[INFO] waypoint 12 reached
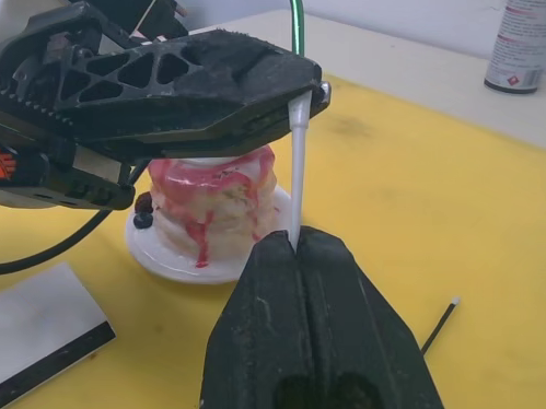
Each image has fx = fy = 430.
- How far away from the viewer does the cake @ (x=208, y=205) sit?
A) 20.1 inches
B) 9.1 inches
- B
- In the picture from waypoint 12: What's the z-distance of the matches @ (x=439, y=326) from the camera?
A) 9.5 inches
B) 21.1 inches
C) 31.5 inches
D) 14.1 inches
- A
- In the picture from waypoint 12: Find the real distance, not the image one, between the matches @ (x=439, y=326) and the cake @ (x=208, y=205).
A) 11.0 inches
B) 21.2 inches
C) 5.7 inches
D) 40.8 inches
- C
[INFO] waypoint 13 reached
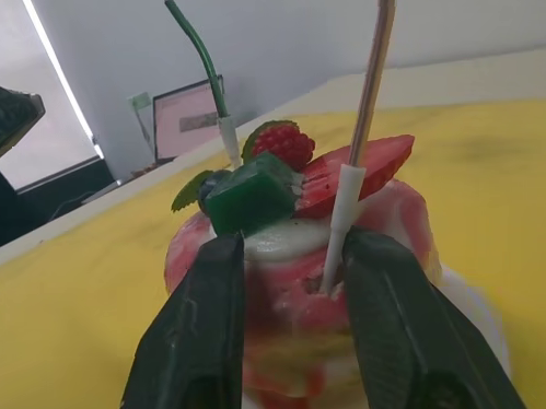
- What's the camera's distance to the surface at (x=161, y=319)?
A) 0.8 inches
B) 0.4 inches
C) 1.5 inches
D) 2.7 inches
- D
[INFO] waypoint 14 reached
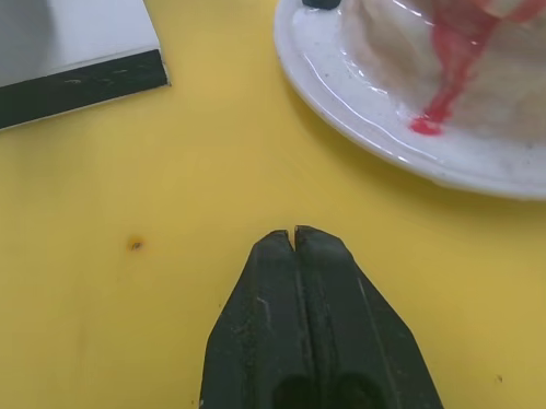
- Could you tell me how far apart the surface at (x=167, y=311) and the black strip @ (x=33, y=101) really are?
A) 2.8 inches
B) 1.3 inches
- A
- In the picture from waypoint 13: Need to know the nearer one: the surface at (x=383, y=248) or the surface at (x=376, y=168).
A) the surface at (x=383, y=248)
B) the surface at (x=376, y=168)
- A
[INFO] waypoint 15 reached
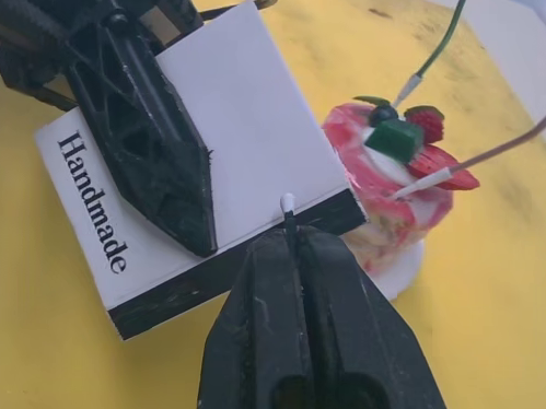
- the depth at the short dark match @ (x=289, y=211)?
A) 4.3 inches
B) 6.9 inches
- A
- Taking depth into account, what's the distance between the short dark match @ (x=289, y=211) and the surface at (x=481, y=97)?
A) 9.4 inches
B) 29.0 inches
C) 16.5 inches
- C
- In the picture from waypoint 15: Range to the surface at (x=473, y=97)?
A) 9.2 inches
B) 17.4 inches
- B
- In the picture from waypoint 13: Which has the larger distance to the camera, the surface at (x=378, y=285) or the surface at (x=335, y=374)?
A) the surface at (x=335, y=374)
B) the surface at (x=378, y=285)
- A
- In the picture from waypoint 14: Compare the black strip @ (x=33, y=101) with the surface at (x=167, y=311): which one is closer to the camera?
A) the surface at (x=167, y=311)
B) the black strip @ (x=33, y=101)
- A
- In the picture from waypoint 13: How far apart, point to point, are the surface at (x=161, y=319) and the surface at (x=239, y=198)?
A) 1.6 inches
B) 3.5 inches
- A
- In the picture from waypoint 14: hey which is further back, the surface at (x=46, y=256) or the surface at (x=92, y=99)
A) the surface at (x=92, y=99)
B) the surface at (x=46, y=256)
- A
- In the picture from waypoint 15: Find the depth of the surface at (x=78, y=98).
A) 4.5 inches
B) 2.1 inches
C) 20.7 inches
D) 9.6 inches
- A
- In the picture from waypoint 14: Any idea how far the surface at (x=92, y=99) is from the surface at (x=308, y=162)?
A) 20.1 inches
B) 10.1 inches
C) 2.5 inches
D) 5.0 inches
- C
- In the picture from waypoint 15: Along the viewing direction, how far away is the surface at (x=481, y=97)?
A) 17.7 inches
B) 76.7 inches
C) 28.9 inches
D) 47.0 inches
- A
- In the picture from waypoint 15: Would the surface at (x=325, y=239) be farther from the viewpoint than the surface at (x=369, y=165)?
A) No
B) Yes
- A
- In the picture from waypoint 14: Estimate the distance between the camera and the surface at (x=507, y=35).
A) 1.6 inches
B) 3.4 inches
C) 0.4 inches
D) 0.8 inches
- B
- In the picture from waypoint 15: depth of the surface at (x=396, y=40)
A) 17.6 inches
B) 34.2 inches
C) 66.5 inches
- A
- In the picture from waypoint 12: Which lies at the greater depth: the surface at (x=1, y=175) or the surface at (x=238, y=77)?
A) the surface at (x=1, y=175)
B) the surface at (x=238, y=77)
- A
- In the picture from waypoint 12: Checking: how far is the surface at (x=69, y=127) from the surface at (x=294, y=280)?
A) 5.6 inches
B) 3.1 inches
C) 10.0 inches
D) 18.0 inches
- B
